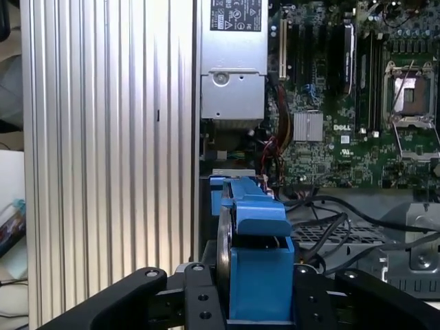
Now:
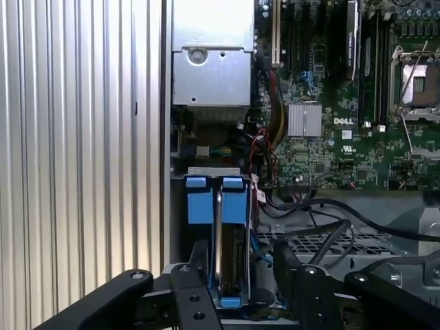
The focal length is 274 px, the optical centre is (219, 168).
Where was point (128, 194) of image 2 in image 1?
[151, 192]
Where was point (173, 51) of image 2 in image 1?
[201, 75]
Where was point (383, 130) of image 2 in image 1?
[377, 135]
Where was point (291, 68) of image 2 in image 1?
[296, 81]
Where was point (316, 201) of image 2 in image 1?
[318, 198]
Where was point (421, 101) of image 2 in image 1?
[411, 110]
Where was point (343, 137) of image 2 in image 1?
[342, 142]
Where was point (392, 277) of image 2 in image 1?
[380, 259]
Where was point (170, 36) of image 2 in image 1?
[199, 62]
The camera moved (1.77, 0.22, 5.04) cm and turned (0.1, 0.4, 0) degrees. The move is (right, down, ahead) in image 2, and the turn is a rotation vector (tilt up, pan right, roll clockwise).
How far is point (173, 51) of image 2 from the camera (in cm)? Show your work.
Match in image 1: (201, 75)
Lens distortion: small
With the camera's turn undone = (201, 75) rotated by (-0.1, -0.4, 0) degrees = (199, 75)
Shift in x = 199 - 173 = 26 px
Pixels from centre = 199 - 219 = -20 px
Depth = (focal length * move right - pixels from centre * move ahead) / shift = (274 * 1.77 - (-20) * 5.04) / 26 = (484.98 - (-100.8)) / 26 = 585.78 / 26 = 22.5 cm
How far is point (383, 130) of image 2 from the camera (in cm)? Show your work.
Match in image 1: (377, 135)
Lens distortion: small
With the camera's turn undone = (377, 135) rotated by (-0.1, -0.4, 0) degrees = (374, 136)
Shift in x = 374 - 383 = -9 px, too small to triangulate
Depth ≈ 35.2 cm
